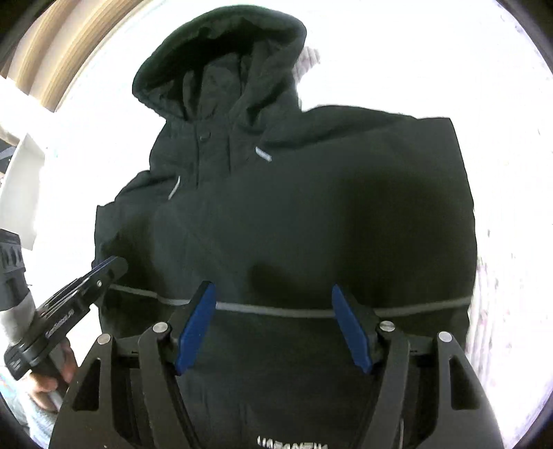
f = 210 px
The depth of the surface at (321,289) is 16.1 centimeters.
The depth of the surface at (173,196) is 25.3 centimeters.
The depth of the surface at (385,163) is 15.6 centimeters.
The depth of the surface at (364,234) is 15.6 centimeters.
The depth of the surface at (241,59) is 25.4 centimeters.
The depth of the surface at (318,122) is 18.8 centimeters.
